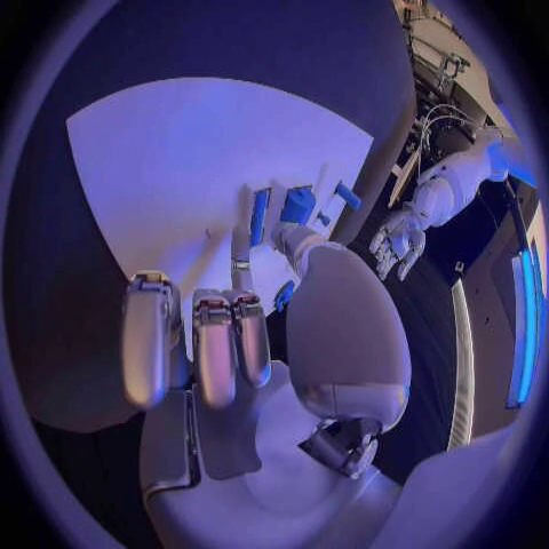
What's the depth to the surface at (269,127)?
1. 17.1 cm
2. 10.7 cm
2.

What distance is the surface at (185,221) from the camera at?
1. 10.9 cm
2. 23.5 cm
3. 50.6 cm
1.

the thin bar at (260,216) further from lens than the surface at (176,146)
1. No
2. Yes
2.

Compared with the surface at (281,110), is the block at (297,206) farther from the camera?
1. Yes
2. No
1.

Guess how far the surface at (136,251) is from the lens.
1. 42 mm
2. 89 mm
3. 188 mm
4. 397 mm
2.

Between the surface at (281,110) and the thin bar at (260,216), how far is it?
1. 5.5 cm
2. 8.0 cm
2.

